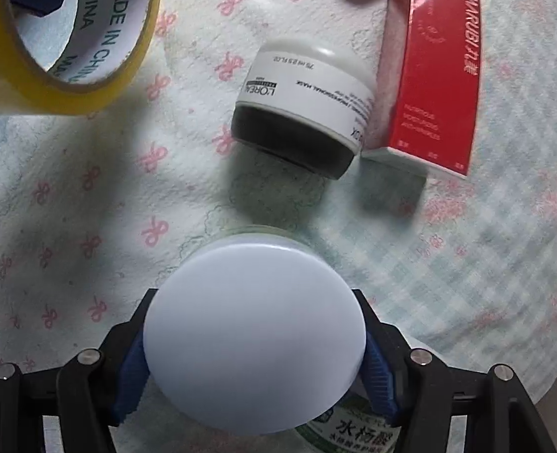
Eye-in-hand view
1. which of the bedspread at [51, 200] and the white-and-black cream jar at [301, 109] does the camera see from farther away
The bedspread
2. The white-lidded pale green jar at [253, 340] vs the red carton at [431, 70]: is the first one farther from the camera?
No
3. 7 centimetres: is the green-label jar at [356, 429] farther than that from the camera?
Yes
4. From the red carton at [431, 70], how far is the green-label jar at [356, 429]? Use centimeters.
Roughly 14.9 centimetres
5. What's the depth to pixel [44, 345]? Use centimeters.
Roughly 14.8 centimetres
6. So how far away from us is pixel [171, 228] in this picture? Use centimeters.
Roughly 14.7 centimetres
